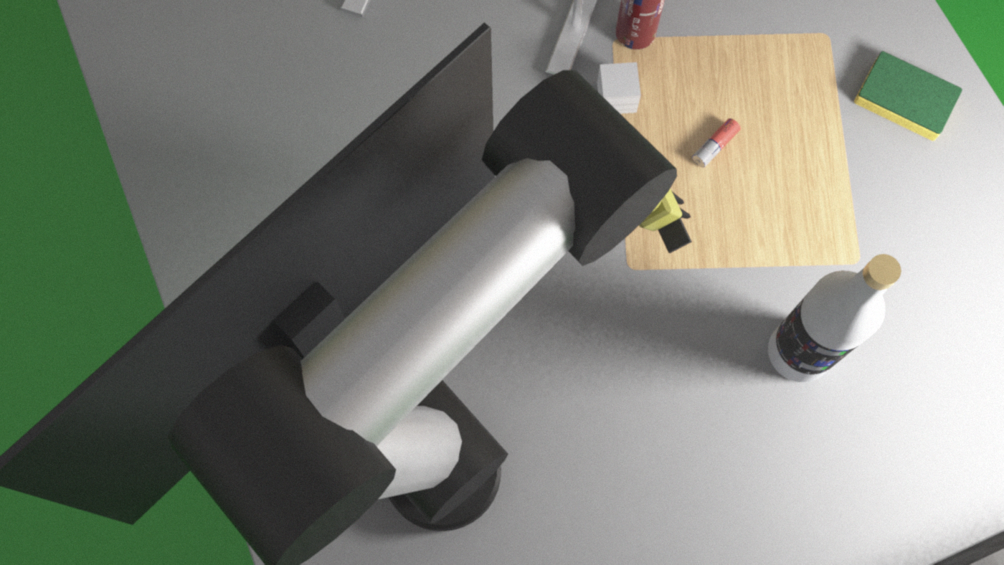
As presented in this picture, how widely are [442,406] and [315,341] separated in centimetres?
14.0

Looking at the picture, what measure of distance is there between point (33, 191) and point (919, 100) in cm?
156.5

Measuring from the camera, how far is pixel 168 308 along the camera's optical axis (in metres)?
0.832

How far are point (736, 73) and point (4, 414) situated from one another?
1.379 metres

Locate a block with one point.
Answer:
(619, 86)

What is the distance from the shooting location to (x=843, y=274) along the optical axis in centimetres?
108.4

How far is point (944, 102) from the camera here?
1.350 metres

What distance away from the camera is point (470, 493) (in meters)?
1.091

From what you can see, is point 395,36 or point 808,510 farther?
point 395,36

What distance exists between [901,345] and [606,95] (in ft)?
1.526

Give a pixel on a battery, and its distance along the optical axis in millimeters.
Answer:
(716, 143), 1339 millimeters

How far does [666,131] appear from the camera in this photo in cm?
136.7

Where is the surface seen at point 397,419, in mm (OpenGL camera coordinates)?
(-70, -92, -722)

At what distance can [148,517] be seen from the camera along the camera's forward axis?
1.839 m

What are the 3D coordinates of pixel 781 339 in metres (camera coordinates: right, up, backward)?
(0.316, -0.064, -1.216)

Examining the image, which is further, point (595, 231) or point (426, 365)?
point (595, 231)

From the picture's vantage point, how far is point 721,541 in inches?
47.59

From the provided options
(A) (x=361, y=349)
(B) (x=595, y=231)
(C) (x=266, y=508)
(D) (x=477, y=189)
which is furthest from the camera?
(D) (x=477, y=189)

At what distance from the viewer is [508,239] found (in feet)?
2.466
